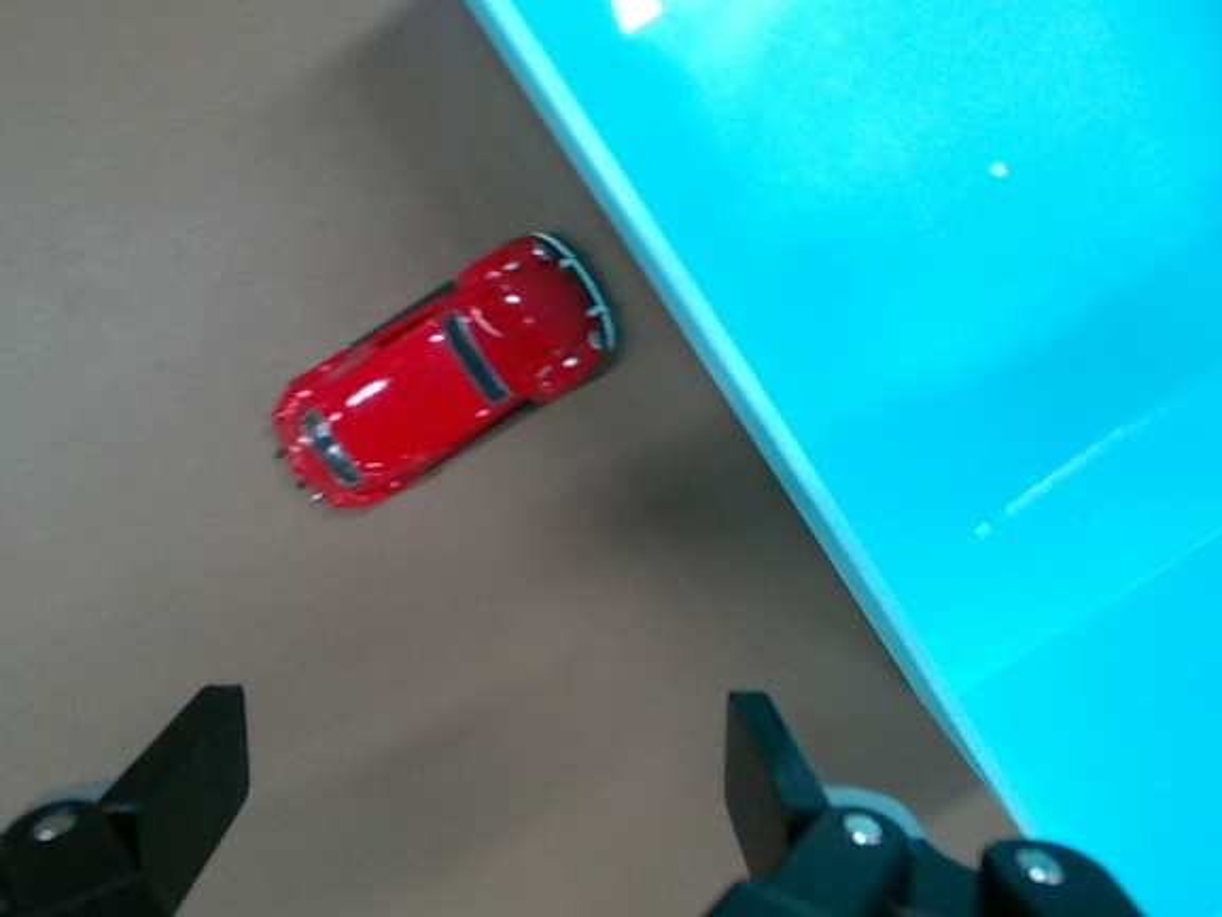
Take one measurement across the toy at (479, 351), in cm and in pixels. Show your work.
Physical size: about 10.9 cm
Opposite edges: (292, 467), (595, 280)
Size in pixels = sqrt((595 - 292)^2 + (467 - 280)^2) = 356 px
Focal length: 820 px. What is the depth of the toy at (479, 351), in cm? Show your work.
Distance = focal length * physical size / size in pixels = 820 * 10.9 / 356 = 25.1 cm
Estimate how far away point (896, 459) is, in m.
0.278
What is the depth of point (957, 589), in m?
0.288
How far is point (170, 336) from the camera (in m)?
0.260
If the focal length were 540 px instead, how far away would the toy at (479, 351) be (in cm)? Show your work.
Distance = focal length * physical size / size in pixels = 540 * 10.9 / 356 = 16.5 cm
